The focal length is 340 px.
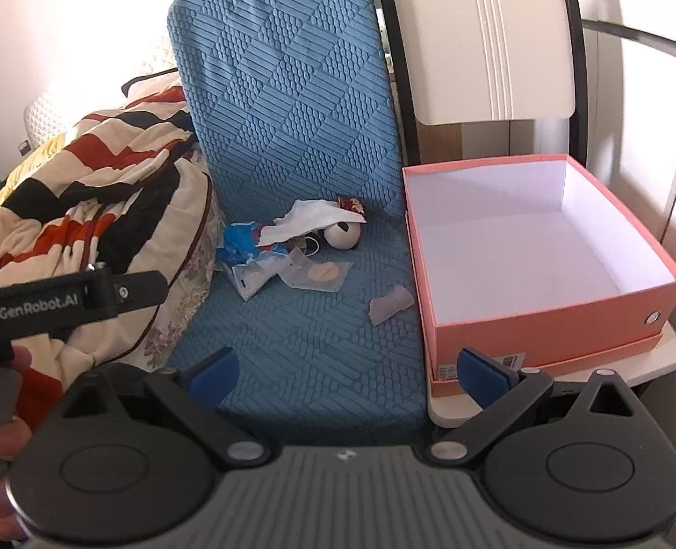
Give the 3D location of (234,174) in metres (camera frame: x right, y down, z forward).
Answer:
(-0.193, -0.185, 0.602)

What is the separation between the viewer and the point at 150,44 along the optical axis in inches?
41.77

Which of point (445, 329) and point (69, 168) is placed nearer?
point (445, 329)

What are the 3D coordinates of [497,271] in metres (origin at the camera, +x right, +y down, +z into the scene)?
(0.237, -0.003, 0.475)

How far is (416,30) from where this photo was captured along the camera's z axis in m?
0.42

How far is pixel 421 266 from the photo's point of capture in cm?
35.9

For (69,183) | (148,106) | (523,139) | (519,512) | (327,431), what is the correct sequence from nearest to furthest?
1. (519,512)
2. (327,431)
3. (69,183)
4. (148,106)
5. (523,139)

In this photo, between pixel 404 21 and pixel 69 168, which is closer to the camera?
pixel 404 21

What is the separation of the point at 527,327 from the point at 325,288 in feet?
1.00

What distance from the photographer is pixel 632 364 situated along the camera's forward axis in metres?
0.29

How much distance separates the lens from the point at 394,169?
1.805 ft

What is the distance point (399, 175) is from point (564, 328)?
0.37 metres

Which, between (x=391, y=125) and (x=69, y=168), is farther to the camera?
(x=69, y=168)

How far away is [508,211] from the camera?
0.56 m

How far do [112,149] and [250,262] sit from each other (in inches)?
20.37

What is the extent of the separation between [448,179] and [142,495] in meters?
0.56

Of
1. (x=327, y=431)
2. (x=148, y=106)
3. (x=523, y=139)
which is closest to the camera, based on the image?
(x=327, y=431)

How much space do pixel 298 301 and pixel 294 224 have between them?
0.464 feet

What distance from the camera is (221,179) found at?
60.9 cm

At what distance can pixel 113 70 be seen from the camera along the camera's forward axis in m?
1.14

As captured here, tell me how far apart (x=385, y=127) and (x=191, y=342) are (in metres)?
0.46

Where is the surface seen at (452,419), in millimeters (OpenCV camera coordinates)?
(116, 151, 320)

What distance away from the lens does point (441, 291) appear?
47.5 cm
